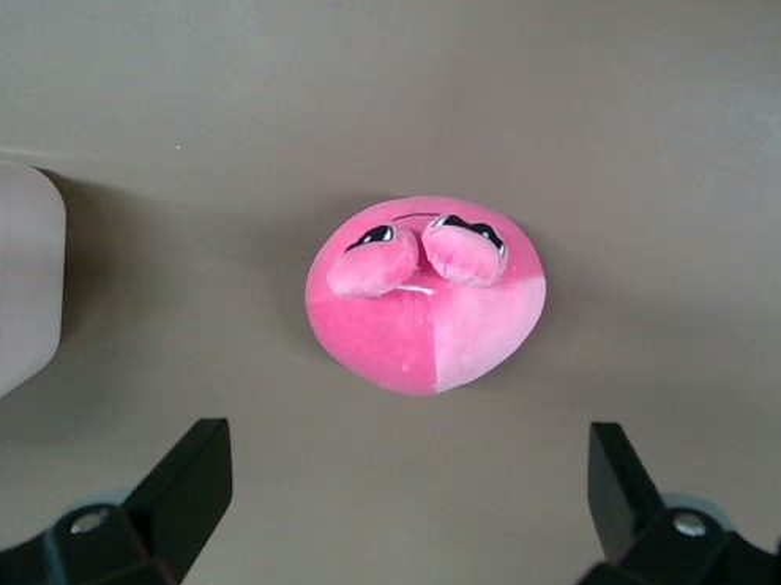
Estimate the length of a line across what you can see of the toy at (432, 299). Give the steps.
True span ≈ 15.7 cm
Opposite edges: (351, 218), (497, 364)
Apparent span = √((497 - 351)² + (364 - 218)²) = 206 px
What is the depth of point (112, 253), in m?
0.553
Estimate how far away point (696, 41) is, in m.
0.535
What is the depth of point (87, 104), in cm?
53.8
